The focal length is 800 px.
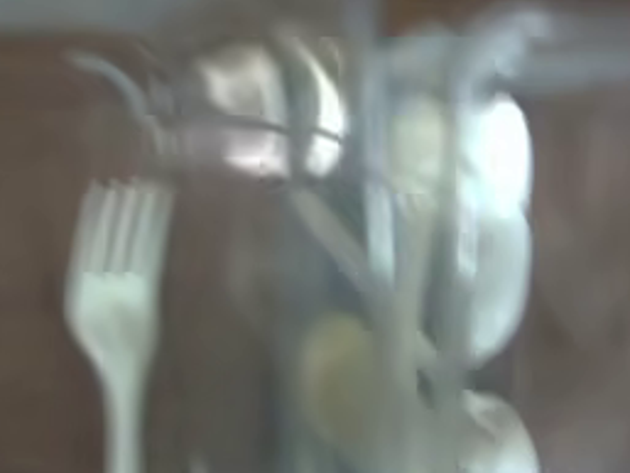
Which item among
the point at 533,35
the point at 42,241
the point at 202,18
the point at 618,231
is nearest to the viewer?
the point at 42,241

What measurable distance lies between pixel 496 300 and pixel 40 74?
190 millimetres

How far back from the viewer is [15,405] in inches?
9.10

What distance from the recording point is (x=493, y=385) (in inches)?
13.18

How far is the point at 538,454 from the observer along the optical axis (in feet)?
1.152

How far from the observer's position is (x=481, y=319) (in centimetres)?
31.9

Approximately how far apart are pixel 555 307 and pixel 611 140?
75 mm

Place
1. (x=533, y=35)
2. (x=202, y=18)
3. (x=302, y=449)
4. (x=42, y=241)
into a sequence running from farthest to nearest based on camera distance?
(x=533, y=35) > (x=302, y=449) > (x=202, y=18) > (x=42, y=241)

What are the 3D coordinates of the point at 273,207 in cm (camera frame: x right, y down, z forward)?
(-1.5, -1.0, 27.3)

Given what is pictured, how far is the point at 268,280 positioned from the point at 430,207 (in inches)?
2.86

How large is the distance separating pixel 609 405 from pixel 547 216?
0.309ft

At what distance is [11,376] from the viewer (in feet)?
0.753

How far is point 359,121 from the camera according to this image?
11.37 inches

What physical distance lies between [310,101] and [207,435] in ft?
0.391

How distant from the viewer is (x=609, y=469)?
378mm

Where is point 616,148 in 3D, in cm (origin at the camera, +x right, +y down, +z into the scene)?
(12.5, -3.7, 36.1)

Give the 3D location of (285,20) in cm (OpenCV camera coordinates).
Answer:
(-1.1, -7.2, 27.0)

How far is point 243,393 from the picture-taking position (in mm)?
274

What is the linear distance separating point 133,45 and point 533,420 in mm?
226

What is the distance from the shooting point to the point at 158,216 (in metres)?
0.251

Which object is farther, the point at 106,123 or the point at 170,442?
the point at 170,442

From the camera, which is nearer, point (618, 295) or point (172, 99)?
point (172, 99)

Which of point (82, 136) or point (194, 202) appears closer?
point (82, 136)
